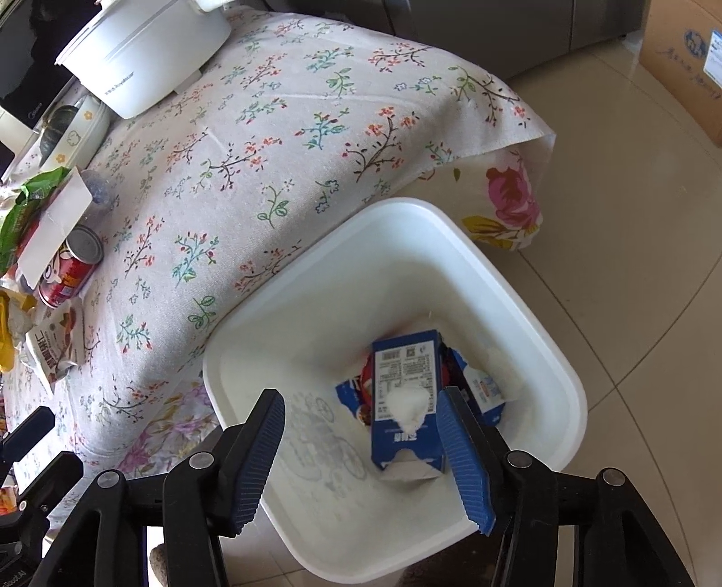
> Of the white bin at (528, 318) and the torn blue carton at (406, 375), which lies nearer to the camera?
Checking the white bin at (528, 318) against the torn blue carton at (406, 375), the one with less depth is the white bin.
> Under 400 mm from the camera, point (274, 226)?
Yes
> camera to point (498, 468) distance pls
From the viewpoint of this photo, point (498, 468) is 69 mm away.
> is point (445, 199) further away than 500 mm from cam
No
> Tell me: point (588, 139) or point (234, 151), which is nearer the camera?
Between point (588, 139) and point (234, 151), the one more in the foreground is point (234, 151).
